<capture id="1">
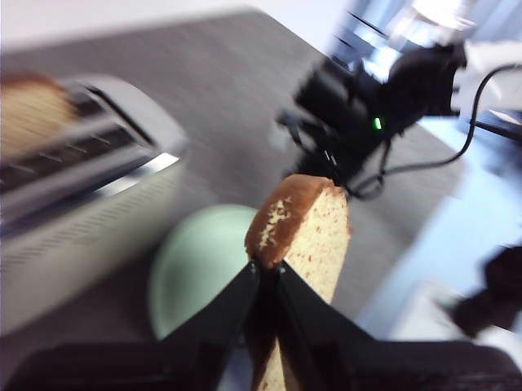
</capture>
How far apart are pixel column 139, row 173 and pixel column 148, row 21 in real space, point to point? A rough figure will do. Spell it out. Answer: Six hundred sixty-three millimetres.
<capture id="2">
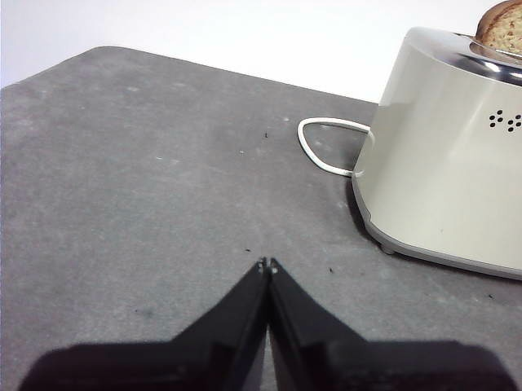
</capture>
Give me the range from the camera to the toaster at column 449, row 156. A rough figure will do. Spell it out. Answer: Two hundred eighty millimetres.
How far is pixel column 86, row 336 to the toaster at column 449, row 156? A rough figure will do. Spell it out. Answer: Two hundred seventy-six millimetres.
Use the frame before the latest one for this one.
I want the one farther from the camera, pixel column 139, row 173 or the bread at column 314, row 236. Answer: Pixel column 139, row 173.
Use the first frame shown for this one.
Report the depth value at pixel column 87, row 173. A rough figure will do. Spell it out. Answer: Three hundred thirty-seven millimetres.
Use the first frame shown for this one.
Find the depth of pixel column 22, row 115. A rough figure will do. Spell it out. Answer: Three hundred thirty-two millimetres.
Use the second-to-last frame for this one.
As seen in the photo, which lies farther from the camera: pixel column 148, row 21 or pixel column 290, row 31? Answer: Pixel column 290, row 31.
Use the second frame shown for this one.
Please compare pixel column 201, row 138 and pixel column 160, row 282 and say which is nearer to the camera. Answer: Pixel column 160, row 282.
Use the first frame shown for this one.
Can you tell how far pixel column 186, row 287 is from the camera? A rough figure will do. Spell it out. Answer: Four hundred eighty-one millimetres.
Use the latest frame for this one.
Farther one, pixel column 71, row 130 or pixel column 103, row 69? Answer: Pixel column 103, row 69.
